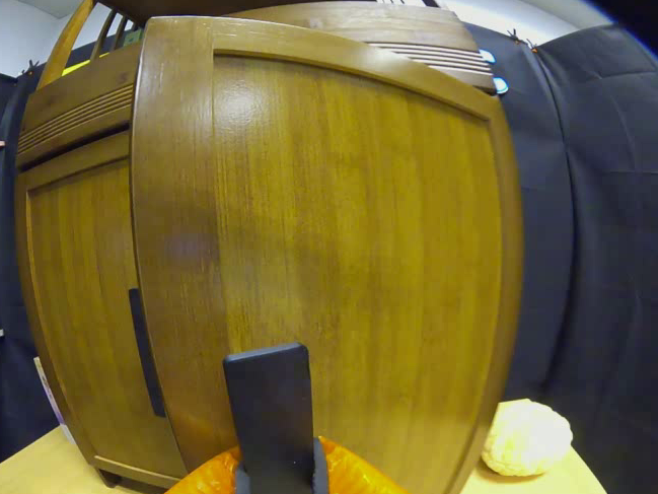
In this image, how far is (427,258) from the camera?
0.543 feet

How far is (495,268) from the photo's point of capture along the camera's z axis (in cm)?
18.4

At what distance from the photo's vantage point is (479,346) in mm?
184

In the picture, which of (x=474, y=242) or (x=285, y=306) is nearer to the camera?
(x=285, y=306)

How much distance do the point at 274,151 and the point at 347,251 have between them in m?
0.059

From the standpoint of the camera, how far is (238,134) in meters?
0.124

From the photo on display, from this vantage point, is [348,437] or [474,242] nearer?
[348,437]

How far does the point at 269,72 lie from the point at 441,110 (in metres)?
0.103

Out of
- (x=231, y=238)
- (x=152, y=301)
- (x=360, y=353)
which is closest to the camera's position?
(x=152, y=301)

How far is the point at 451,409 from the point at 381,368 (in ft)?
0.251

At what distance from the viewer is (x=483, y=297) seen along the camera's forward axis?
182mm

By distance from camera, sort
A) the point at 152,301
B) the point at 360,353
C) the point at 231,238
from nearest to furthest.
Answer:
the point at 152,301 → the point at 231,238 → the point at 360,353

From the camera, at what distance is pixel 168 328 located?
0.326ft

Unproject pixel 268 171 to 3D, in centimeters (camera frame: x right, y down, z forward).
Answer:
(-2.4, -3.6, 13.0)

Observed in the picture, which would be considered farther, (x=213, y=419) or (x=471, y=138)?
(x=471, y=138)

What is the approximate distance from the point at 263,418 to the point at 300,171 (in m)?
0.114

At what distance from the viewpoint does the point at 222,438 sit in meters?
0.108

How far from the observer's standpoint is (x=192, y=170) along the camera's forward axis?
108 mm

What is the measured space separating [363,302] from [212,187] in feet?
0.290

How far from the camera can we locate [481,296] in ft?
0.596

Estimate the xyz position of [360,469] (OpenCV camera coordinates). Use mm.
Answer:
(16, 96, 99)

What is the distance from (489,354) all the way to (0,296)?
28.41 inches

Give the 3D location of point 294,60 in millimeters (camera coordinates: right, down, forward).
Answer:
(-12, -105, 135)
